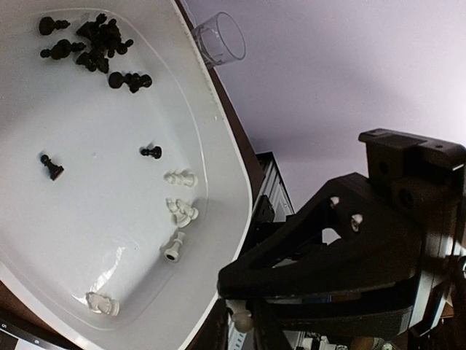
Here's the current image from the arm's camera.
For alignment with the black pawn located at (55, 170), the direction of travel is left.
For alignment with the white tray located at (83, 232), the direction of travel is left.
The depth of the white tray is 0.20 meters.
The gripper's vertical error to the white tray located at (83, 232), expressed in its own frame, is 0.04 meters down.
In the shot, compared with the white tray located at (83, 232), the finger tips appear lower.
